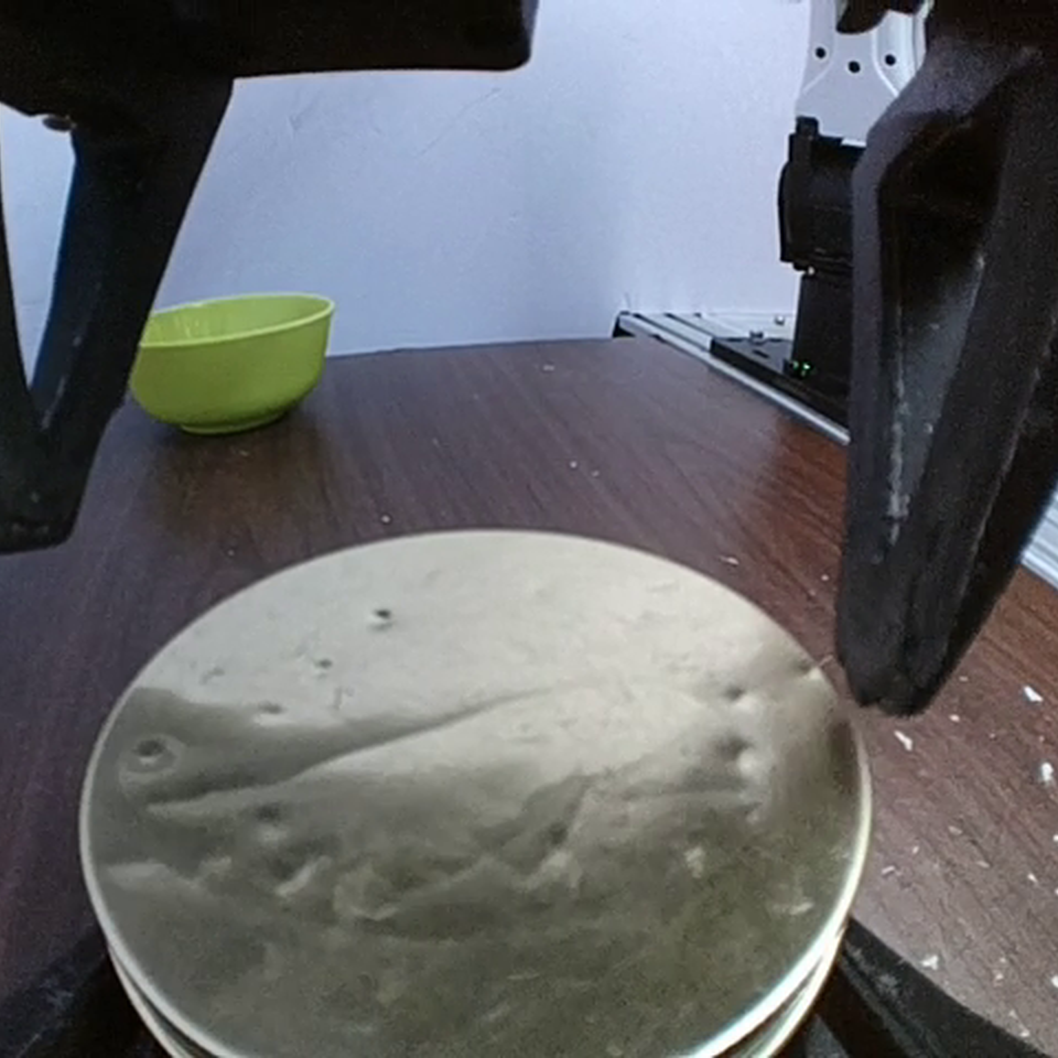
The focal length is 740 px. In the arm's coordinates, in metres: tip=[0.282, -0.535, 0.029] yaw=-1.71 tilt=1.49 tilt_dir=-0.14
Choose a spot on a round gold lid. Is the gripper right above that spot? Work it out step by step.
Round gold lid: at (457, 794)
Going straight down, the gripper lands at: (480, 935)
Error right in the image ~ -0.001 m
Error up in the image ~ -0.009 m (measured parallel to the ground, though from here the point appears above the landing spot)
Image right, in the arm's axes = (cos(yaw), sin(yaw)) = (cos(-1.71), sin(-1.71)) = (-0.139, -0.990)
Image up, in the arm's axes = (-sin(yaw), cos(yaw)) = (0.990, -0.139)
Move = error right * image right + error up * image up = -0.001 * (-0.139, -0.990) + (-0.009) * (0.990, -0.139) = (-0.009, 0.002) m
Goal = tip + move = (0.282, -0.535) + (-0.009, 0.002) = (0.273, -0.533) m
Distance to move = sqrt((-0.009)**2 + 0.002**2) = 0.009 m
Lined up (within 0.02 m)? 0.009 < 0.02, so yes
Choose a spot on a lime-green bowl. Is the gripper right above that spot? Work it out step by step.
Lime-green bowl: at (225, 364)
Going straight down, the gripper lands at: (480, 935)
Error right in the image ~ -0.111 m
Error up in the image ~ 0.253 m
Image right, in the arm's axes = (cos(yaw), sin(yaw)) = (cos(-1.71), sin(-1.71)) = (-0.139, -0.990)
Image up, in the arm's axes = (-sin(yaw), cos(yaw)) = (0.990, -0.139)
Move = error right * image right + error up * image up = -0.111 * (-0.139, -0.990) + 0.253 * (0.990, -0.139) = (0.266, 0.075) m
Goal = tip + move = (0.282, -0.535) + (0.266, 0.075) = (0.548, -0.460) m
Distance to move = sqrt(0.266**2 + 0.075**2) = 0.276 m
Lined up (within 0.02 m)? 0.276 >= 0.02, so no
